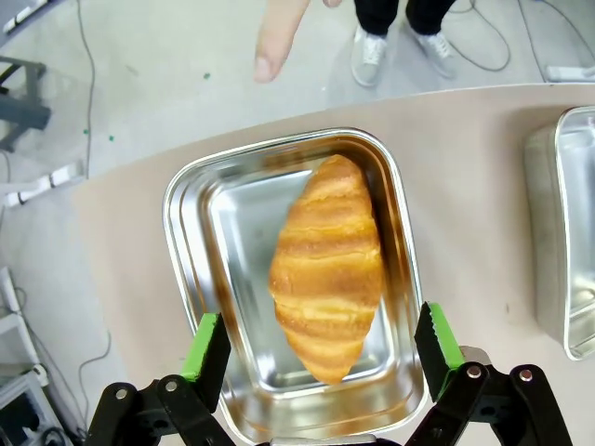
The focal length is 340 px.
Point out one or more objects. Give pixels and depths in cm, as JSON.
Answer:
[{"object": "container", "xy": [183, 217], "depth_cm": 18.6}, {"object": "bread", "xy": [328, 270], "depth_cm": 18.2}]

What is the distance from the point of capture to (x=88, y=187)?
0.752 ft

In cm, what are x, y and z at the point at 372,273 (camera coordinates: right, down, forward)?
(4.1, 2.5, 18.4)

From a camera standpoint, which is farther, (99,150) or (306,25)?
(99,150)

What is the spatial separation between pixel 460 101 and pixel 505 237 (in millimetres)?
106

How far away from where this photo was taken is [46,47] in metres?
1.074

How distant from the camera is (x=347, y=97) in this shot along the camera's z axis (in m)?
1.072

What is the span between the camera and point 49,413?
1.104 metres

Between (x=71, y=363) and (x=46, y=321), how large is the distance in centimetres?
22.1

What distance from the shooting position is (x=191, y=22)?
41.65 inches

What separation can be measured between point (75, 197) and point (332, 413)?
0.835 ft

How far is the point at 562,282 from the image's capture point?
17.7 centimetres

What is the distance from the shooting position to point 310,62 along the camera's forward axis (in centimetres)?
106.3

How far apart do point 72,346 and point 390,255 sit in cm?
153.6

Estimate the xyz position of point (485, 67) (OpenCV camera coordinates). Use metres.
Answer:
(0.704, -0.604, 1.029)

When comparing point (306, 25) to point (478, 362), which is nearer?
point (478, 362)

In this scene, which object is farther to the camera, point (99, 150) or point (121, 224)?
point (99, 150)

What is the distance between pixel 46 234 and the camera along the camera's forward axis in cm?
114.8
